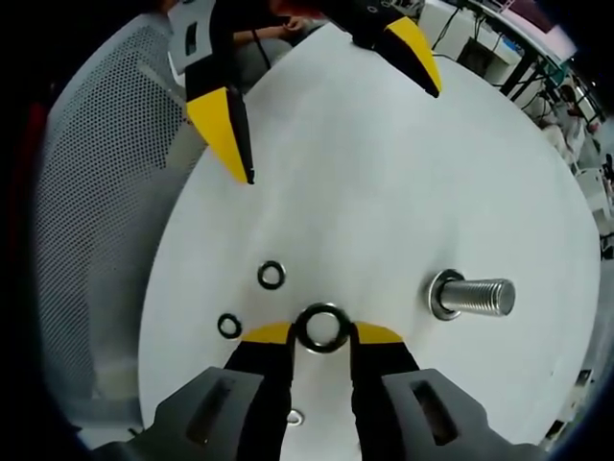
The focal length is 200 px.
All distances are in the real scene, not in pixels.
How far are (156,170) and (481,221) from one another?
0.328m

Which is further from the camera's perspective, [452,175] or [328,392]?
[452,175]

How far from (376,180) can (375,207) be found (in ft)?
0.074

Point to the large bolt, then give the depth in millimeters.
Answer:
(470, 295), 80 millimeters

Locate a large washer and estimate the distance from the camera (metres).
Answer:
(321, 329), 0.123 metres

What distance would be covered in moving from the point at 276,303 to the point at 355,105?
182mm

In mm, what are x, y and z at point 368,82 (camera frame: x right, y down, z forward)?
(60, -166, 169)

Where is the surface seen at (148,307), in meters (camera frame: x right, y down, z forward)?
(-0.145, 0.063, 0.126)

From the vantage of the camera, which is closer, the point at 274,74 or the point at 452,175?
the point at 452,175

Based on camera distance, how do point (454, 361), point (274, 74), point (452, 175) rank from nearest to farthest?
point (454, 361)
point (452, 175)
point (274, 74)

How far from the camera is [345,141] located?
5.95 inches

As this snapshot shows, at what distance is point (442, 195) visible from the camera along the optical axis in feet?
0.460

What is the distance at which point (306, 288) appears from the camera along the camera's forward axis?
0.422 feet

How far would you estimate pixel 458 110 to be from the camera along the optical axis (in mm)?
163

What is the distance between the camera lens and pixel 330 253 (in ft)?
0.437

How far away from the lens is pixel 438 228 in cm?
13.5

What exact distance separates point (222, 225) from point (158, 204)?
11.3 cm

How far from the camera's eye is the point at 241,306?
127mm

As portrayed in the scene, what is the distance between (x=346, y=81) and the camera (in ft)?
0.556
